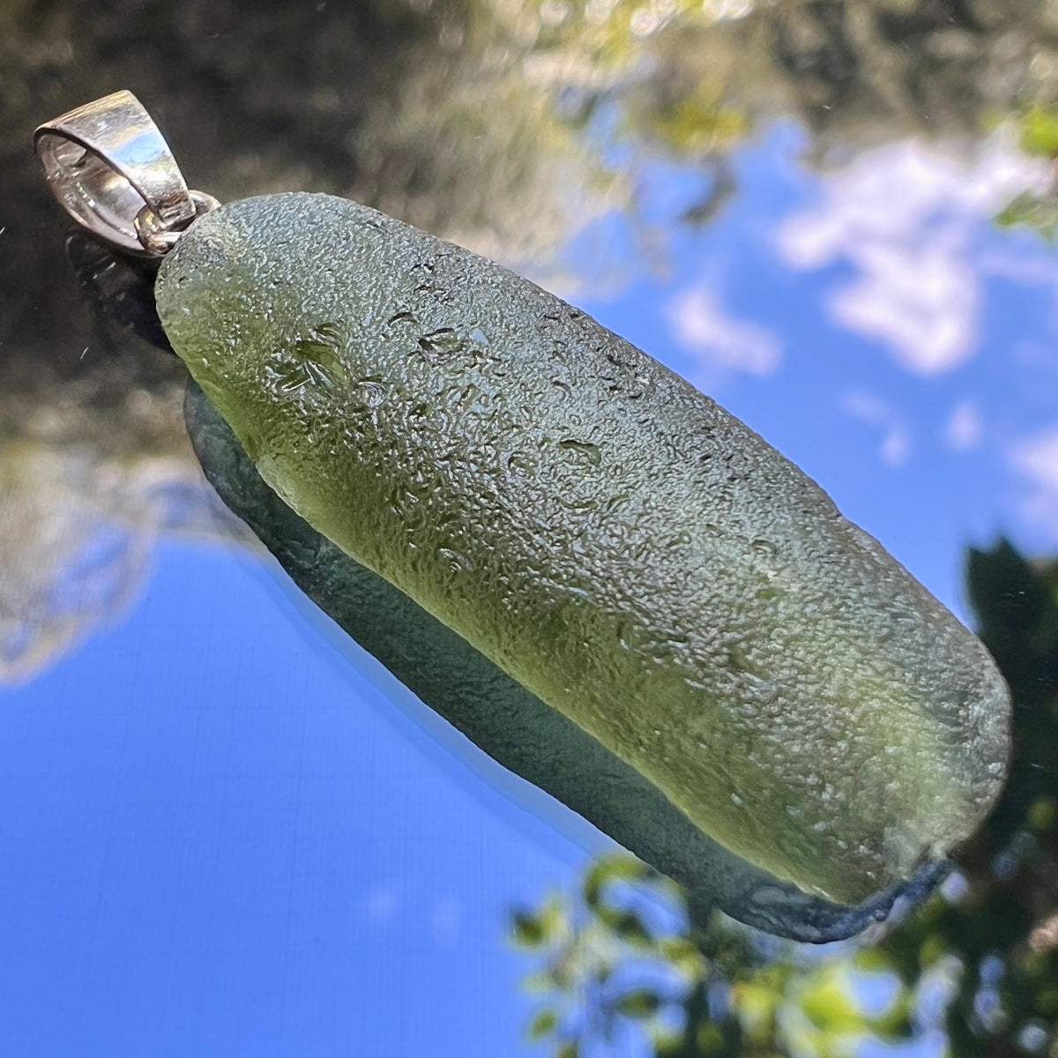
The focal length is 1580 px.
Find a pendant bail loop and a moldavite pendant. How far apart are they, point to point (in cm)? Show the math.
Pendant bail loop: at (118, 175), depth ≈ 6.1 cm
Moldavite pendant: at (571, 530), depth ≈ 4.8 cm
Gap in the image plane ≈ 2.2 cm
Depth gap = 6.1 - 4.8 = 1.3 cm
Total distance = sqrt(gap in the image plane^2 + depth gap^2) = sqrt(2.2^2 + 1.3^2) = 2.6 cm
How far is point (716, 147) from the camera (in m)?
0.07
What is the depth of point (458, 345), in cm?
5.1
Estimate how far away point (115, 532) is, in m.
0.06
